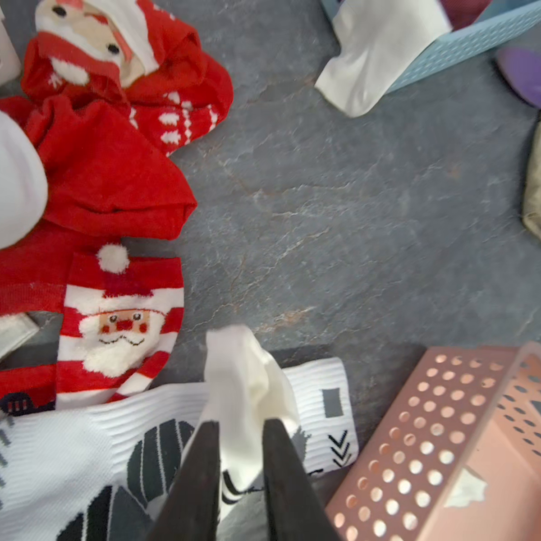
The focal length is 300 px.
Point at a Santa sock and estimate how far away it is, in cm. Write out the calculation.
Location: (124, 295)
Edges: (62, 323), (175, 337)
Apparent size = sqrt((175 - 62)**2 + (337 - 323)**2) = 114 px
Real size ~ 7.4 cm
Depth = focal length * real size / apparent size = 300 * 7.4 / 114 = 19.5 cm
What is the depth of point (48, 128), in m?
0.18
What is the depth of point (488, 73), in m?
0.36
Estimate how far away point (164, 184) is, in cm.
21.6
